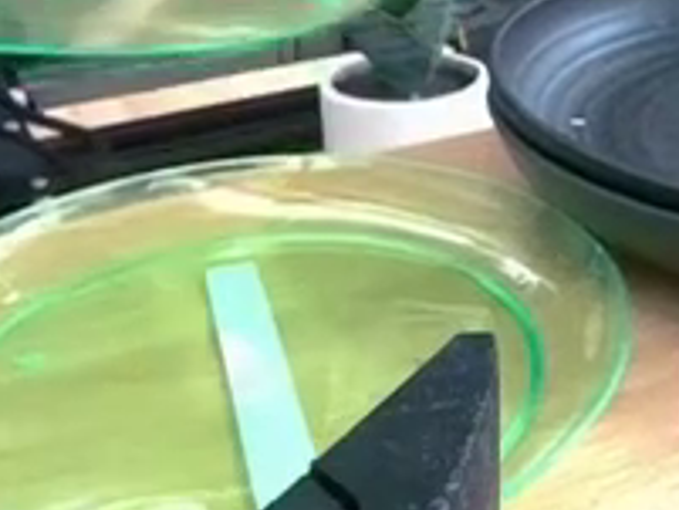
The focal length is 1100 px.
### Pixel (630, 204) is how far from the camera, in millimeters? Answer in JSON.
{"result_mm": 231}

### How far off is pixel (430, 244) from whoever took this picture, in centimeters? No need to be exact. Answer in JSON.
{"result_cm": 27}

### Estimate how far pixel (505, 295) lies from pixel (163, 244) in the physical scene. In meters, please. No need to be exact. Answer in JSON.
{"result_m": 0.09}

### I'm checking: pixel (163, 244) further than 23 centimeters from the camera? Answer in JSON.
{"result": true}

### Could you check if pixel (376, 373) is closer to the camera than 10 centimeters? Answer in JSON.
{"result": false}

